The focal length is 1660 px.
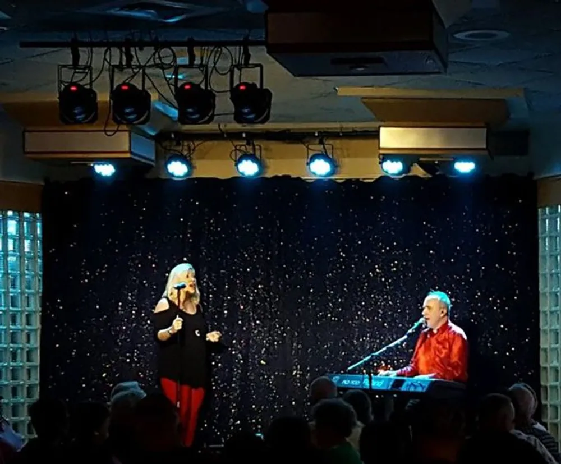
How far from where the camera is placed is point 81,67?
8.48 metres

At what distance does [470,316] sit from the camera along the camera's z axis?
12.7 m

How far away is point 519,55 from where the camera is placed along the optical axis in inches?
356

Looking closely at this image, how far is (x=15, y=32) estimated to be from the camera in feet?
27.1

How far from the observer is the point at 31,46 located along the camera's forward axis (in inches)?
335

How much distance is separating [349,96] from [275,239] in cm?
236

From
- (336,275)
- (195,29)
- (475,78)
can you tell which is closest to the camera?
(195,29)

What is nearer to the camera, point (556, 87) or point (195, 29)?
point (195, 29)

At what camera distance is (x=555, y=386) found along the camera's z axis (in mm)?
12640

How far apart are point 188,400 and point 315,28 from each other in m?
6.73

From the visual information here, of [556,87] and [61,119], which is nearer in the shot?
[61,119]

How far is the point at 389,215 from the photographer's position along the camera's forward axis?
12.9 metres

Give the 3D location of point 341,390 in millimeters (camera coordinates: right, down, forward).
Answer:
(413, 1077, 11276)

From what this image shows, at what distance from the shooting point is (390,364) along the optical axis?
42.1ft

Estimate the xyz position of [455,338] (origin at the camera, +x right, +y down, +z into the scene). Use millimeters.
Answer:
(1253, 758, 11885)

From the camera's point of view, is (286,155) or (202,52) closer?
(202,52)

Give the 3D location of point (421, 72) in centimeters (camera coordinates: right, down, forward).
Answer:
(58, -65, 681)

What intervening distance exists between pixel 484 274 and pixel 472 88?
2.39 metres

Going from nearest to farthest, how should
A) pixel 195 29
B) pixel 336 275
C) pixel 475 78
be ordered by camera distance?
pixel 195 29 → pixel 475 78 → pixel 336 275

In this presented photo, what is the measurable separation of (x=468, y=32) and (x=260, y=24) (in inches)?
40.6

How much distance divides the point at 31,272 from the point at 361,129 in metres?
2.88

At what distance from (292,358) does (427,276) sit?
1.24 meters

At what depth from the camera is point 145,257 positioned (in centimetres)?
1319
